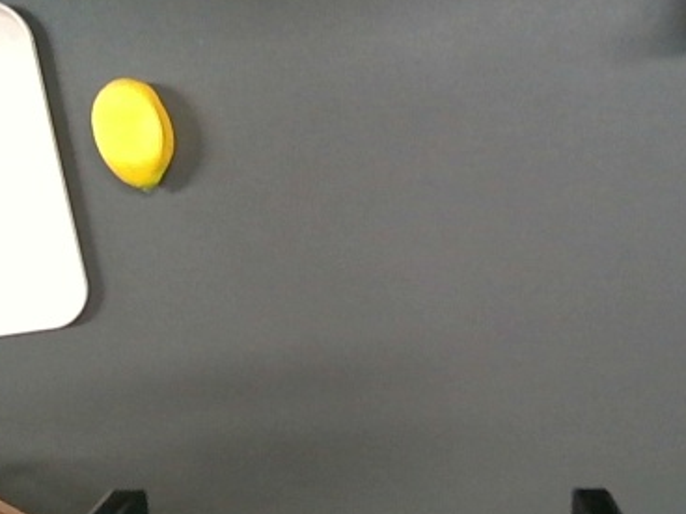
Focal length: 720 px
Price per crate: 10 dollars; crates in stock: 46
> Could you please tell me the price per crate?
The price per crate is 10 dollars.
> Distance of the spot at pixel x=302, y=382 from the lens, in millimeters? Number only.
627
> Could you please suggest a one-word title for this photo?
Lemon
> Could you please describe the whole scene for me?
A yellow, lemon-like object rests on a plain dark grey surface towards the upper left. Beside it, at the left edge, is part of a white, flat-looking object with rounded corners. Two dark tips, probably the gripper's, show along the bottom edge, and most of the surface is empty.
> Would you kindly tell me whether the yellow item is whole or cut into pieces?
It looks whole.
